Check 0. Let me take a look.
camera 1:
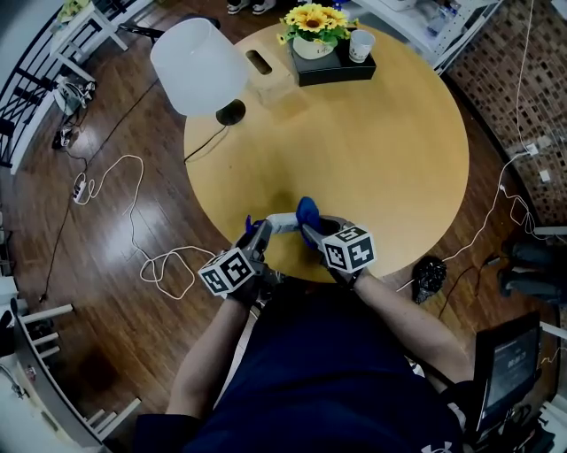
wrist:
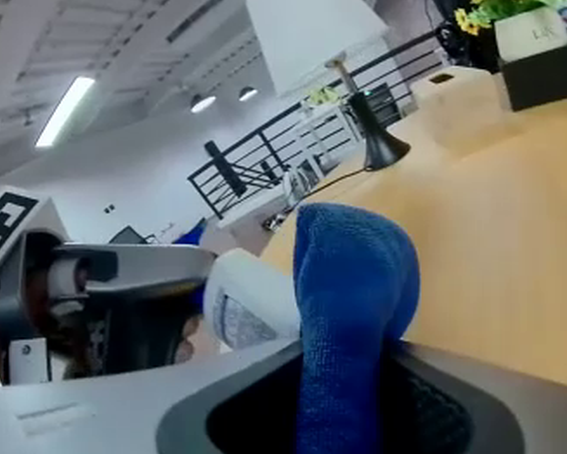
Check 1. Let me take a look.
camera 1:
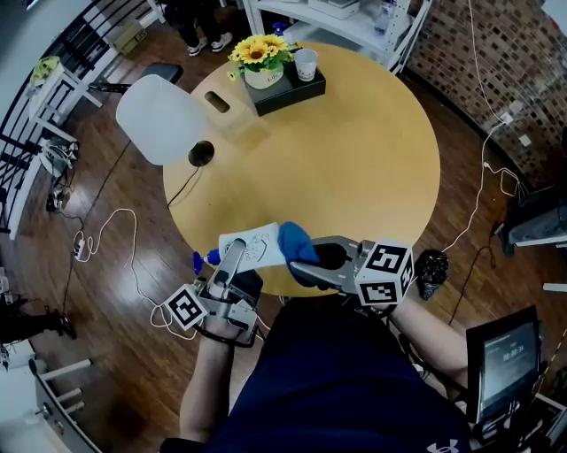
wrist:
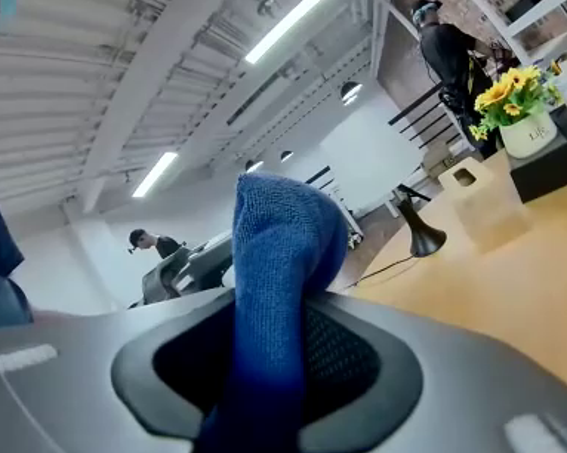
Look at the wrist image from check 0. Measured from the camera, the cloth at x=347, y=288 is 91 millimeters away.
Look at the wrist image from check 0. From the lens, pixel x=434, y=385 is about 60 millimeters away.
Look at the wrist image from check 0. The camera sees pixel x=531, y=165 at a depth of 192 millimeters.
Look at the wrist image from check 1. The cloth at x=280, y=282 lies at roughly 89 millimeters from the camera.
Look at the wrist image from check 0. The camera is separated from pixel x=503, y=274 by 143 millimeters.
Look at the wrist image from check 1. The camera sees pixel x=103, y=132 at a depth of 2139 millimeters.
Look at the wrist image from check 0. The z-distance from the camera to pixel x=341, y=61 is 385 millimeters.
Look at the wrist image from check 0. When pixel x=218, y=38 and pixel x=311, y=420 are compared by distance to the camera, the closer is pixel x=311, y=420.
